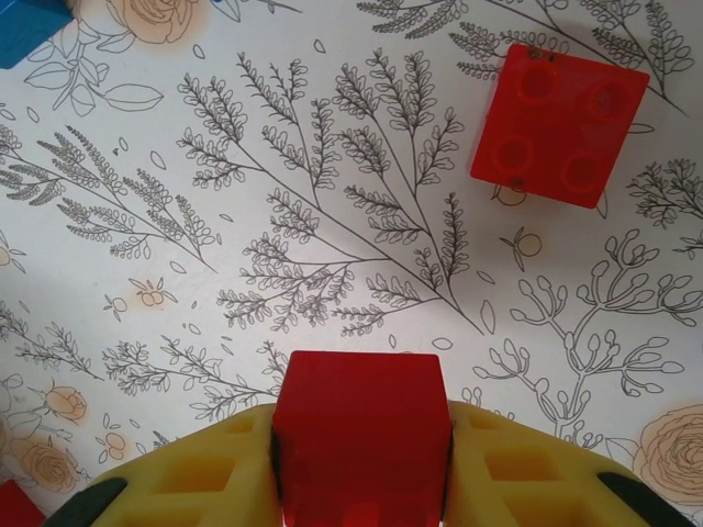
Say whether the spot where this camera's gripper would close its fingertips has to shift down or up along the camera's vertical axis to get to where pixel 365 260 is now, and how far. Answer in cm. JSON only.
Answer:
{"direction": "up", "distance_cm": 3.6}

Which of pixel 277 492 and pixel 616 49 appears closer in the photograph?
pixel 277 492

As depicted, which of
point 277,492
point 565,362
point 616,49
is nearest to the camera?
point 277,492

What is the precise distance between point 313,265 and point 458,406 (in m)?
0.070

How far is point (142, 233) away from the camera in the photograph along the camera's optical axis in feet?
0.491

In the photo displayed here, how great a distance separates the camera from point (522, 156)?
100mm

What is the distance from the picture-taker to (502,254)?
0.129 metres

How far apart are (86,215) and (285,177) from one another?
0.251ft

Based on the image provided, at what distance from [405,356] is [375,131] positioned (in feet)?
0.221

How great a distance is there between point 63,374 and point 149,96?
120 mm

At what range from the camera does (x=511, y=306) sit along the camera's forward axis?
0.437 feet

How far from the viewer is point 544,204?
0.123 metres

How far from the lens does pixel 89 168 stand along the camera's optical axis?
0.481ft

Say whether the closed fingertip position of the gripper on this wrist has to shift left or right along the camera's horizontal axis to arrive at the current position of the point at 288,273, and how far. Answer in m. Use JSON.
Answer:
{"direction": "left", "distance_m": 0.023}

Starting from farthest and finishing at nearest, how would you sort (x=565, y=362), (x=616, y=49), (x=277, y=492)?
(x=565, y=362) → (x=616, y=49) → (x=277, y=492)

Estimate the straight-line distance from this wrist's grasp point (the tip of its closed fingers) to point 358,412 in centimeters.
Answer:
1.7

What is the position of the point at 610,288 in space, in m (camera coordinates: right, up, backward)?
(0.076, -0.007, -0.126)

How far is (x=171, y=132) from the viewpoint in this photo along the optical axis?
0.451ft

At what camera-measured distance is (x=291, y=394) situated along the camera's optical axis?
0.083 m

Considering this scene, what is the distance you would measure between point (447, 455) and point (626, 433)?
0.307 ft

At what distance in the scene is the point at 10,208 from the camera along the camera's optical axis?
15.7 cm

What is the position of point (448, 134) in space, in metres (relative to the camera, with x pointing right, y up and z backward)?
(0.027, 0.037, -0.123)

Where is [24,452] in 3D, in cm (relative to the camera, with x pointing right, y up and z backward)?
(-14.9, -8.6, -19.2)

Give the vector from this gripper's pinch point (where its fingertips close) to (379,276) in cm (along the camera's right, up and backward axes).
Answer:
(0.7, 3.1, -4.5)

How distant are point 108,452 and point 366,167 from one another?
0.539ft

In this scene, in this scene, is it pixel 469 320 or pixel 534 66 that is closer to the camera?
pixel 534 66

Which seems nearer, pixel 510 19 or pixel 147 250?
pixel 510 19
